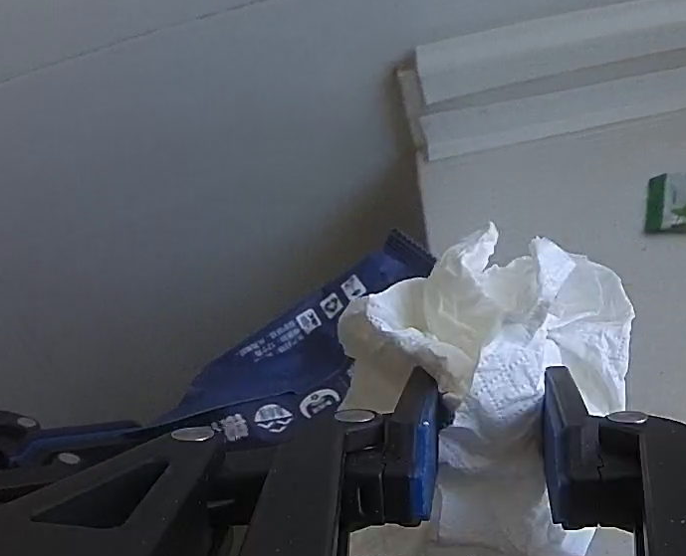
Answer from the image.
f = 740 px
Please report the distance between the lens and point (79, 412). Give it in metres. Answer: Looks like 0.646 m.
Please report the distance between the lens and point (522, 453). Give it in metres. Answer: Looks like 0.116 m.
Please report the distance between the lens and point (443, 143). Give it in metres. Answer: Looks like 0.436 m.
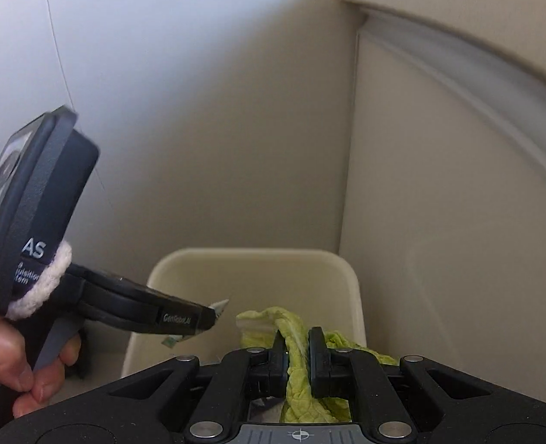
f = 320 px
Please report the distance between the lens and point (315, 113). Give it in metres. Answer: Looks like 0.393 m.
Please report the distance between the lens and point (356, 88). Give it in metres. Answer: Looks like 0.367 m.
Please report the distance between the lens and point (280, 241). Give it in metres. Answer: Looks like 0.540 m.
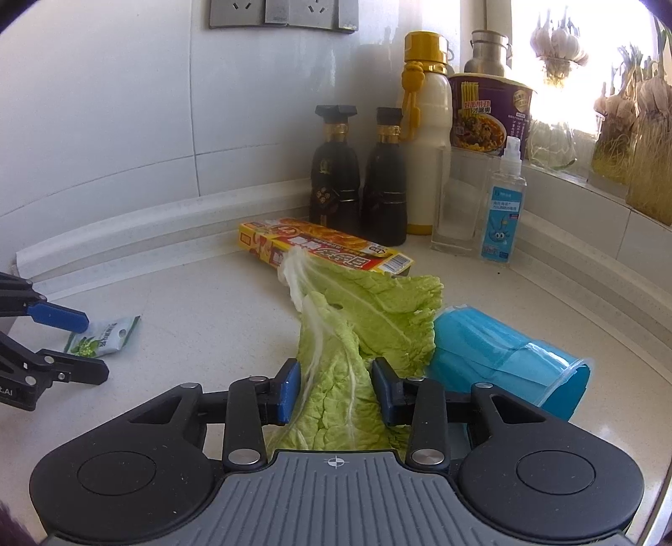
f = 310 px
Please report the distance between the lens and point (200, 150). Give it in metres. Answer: Looks like 0.293 m.
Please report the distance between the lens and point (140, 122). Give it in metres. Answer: Looks like 0.244 m.
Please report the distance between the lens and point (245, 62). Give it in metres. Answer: Looks like 0.263 m.
